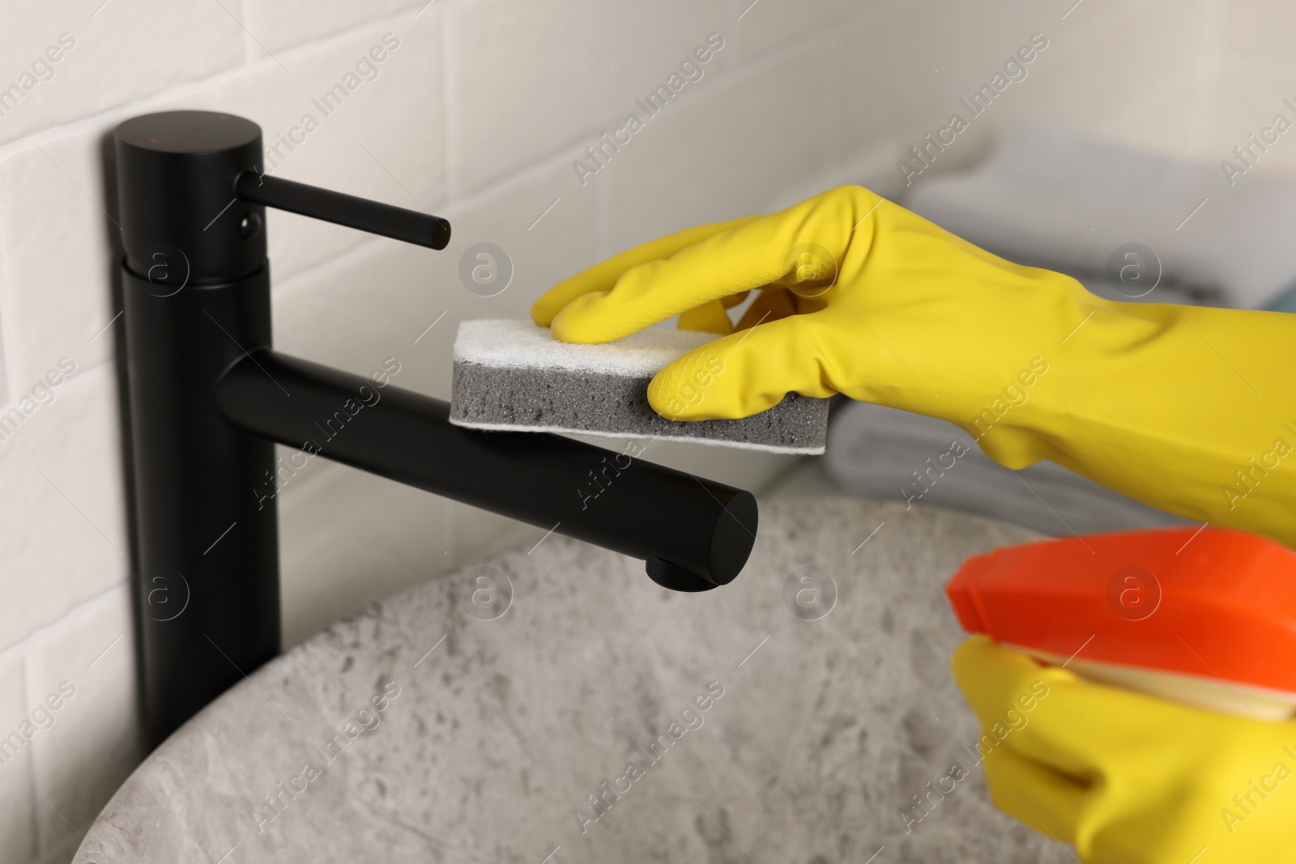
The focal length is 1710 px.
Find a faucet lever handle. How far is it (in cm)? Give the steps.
Location: (343, 210)
Opposite edges: (235, 181), (447, 236)
Size in the image = sqrt((447 - 235)**2 + (236 - 181)**2) = 219 px
True size ~ 5.8 cm
Distance from the camera = focal length * true size / size in the image = 1710 * 5.8 / 219 = 45.3 cm
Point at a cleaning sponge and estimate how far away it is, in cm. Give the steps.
Location: (603, 390)
Opposite edges: (455, 364), (826, 427)
Size in the image = sqrt((826 - 455)**2 + (427 - 364)**2) = 376 px
True size ~ 9.8 cm
Distance from the camera = focal length * true size / size in the image = 1710 * 9.8 / 376 = 44.6 cm
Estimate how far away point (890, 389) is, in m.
0.46
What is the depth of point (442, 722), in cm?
57.0
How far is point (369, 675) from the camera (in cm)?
55.0
